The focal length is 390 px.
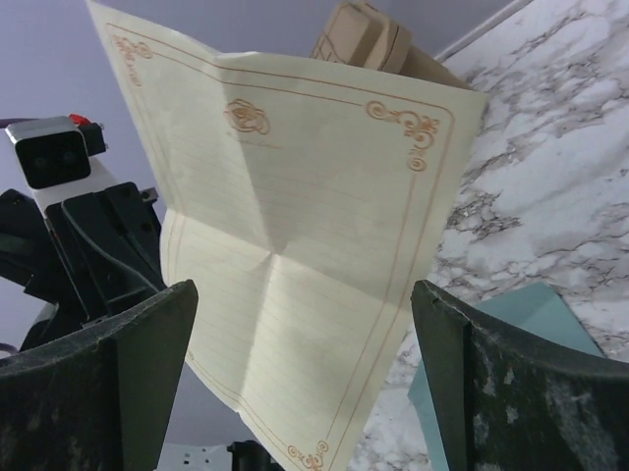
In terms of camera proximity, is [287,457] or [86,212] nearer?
[287,457]

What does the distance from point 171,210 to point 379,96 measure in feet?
0.463

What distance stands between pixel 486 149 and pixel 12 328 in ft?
2.868

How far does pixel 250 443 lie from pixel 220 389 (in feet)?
1.496

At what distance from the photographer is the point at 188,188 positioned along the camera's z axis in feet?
0.645

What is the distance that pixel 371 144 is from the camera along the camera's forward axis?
0.446 ft

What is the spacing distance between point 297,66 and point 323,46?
508 mm

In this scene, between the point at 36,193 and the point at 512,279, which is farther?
the point at 512,279

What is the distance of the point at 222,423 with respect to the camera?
2.861ft

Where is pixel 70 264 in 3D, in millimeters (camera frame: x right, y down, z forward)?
(-170, 18, 263)

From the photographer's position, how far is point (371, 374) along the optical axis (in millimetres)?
177

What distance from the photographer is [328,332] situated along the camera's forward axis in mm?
181

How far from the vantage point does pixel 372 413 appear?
21.49 inches

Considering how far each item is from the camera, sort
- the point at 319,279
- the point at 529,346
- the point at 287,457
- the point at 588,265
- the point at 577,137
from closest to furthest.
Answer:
the point at 529,346
the point at 319,279
the point at 287,457
the point at 588,265
the point at 577,137

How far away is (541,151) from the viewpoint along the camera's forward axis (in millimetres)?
425

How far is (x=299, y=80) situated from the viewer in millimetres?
132

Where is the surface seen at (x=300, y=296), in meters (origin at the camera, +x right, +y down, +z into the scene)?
(-0.008, 0.028, 0.186)

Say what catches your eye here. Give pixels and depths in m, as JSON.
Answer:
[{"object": "lined letter", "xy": [296, 236], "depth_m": 0.176}]
